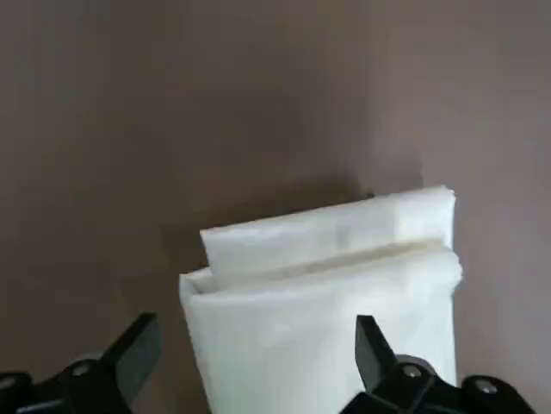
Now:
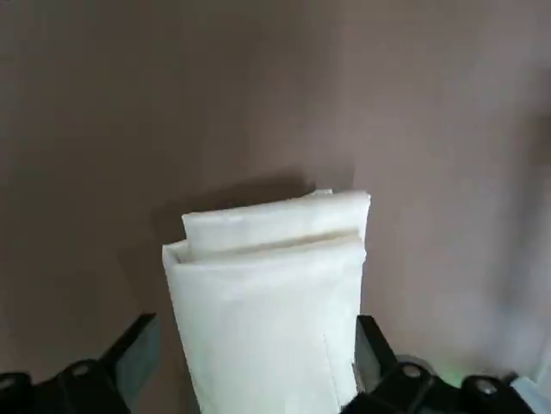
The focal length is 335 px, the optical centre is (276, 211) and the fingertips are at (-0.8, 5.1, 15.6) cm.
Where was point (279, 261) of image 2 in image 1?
[336, 286]
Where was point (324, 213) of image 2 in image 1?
[392, 218]
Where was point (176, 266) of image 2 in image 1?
[196, 298]
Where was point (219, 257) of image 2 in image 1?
[253, 283]
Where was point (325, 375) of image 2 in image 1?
out of view
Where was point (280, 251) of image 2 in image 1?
[337, 272]
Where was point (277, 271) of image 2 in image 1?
[334, 299]
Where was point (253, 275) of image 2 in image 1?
[302, 307]
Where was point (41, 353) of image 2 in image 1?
out of view
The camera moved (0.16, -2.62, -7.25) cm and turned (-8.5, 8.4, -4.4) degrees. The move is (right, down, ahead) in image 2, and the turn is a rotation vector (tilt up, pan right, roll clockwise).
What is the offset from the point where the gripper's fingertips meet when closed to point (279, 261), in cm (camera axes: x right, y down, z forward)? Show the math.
In image 1: (336, 286)
Lens distortion: small
With the camera's turn undone = (336, 286) rotated by (8.5, -8.4, 4.4) degrees = (282, 237)
Parallax in y = 237 − 261 = -24 px
Pixels from centre = 237 − 211 = 26 px
Depth = (focal length × move down − pixels from centre × move ahead) ÷ parallax = (335 × (-2.62) − 26 × (-7.25)) ÷ (-24) = (-877.7 − (-188.5)) ÷ (-24) = -689.2 ÷ (-24) = 28.7 cm
Right of the camera = (x − centre x) × depth ÷ focal length = (279 − 276) × 28.7 ÷ 335 = 0.3 cm
Down from the camera = (y − centre y) × depth ÷ focal length = (261 − 211) × 28.7 ÷ 335 = 4.3 cm
Offset = (right, down, depth) − fingertips = (0.3, 4.3, 28.7) − (-0.8, 5.1, 15.6) = (1.1, -0.8, 13.1) cm
Would the fingertips close on that exact spot? no
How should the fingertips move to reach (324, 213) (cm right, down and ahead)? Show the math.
In image 1: (392, 218)
Lens distortion: small
With the camera's turn undone = (392, 218) rotated by (8.5, -8.4, 4.4) degrees = (341, 176)
Parallax in y = 176 − 213 = -37 px
Pixels from centre = 176 − 211 = -35 px
Depth = (focal length × move down − pixels from centre × move ahead) ÷ parallax = (335 × (-2.62) − (-35) × (-7.25)) ÷ (-37) = (-877.7 − 253.75) ÷ (-37) = -1131.45 ÷ (-37) = 30.6 cm
Right of the camera = (x − centre x) × depth ÷ focal length = (324 − 276) × 30.6 ÷ 335 = 4.4 cm
Down from the camera = (y − centre y) × depth ÷ focal length = (213 − 211) × 30.6 ÷ 335 = 0.2 cm
Offset = (right, down, depth) − fingertips = (4.4, 0.2, 30.6) − (-0.8, 5.1, 15.6) = (5.2, -4.9, 15.0) cm
Would the fingertips close on that exact spot? no
